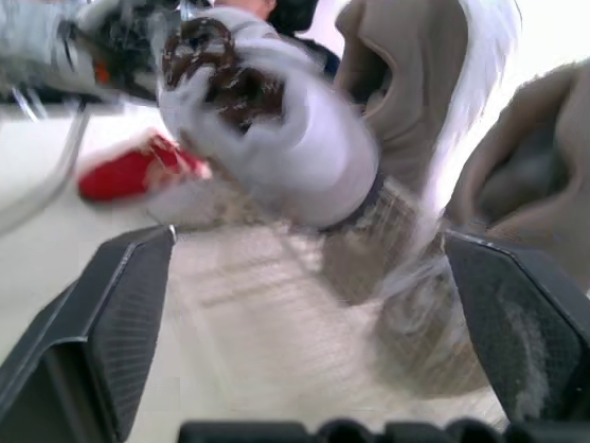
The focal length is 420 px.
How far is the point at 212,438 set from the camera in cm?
4.6

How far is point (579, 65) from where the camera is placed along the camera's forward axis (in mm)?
175

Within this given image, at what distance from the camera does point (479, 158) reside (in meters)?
0.217

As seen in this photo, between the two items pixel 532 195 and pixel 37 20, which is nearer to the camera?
pixel 532 195

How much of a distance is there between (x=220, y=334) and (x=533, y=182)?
0.942 feet

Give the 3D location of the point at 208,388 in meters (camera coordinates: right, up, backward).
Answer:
(-0.071, -0.137, -0.335)

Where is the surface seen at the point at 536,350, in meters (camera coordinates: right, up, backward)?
(0.040, -0.021, -0.068)

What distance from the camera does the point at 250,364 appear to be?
1.180 ft

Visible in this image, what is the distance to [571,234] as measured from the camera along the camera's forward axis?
196mm

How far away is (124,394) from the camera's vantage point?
0.225 ft

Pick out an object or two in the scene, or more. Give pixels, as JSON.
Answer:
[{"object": "shoe", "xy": [272, 130]}]

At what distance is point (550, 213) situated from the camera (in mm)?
195

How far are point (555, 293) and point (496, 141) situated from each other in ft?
0.533

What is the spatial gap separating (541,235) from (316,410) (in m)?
0.219

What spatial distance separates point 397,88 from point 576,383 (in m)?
0.228

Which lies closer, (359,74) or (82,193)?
(359,74)

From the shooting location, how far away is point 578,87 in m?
0.171
